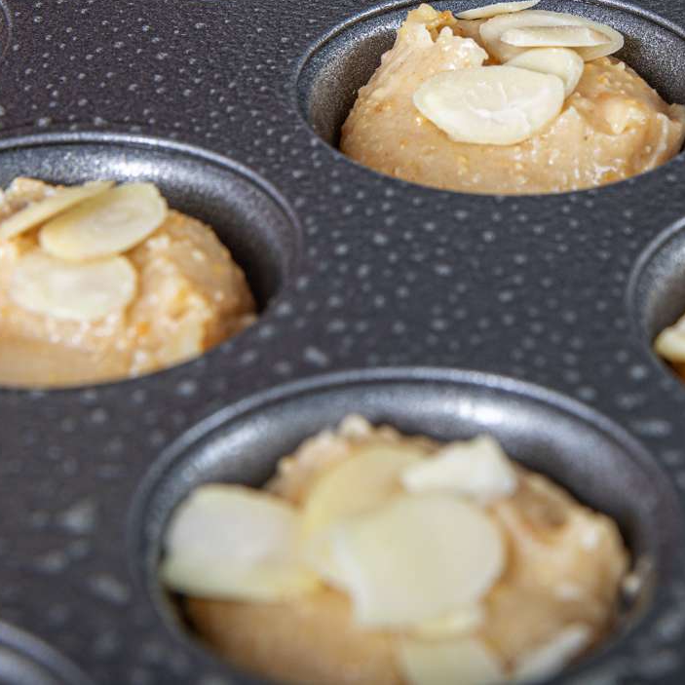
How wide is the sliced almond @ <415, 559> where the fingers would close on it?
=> Maybe 12 millimeters.
